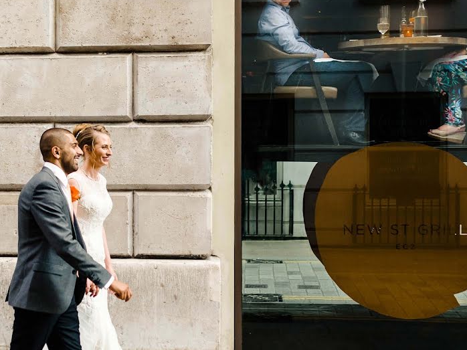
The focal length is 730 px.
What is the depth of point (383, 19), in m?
6.12
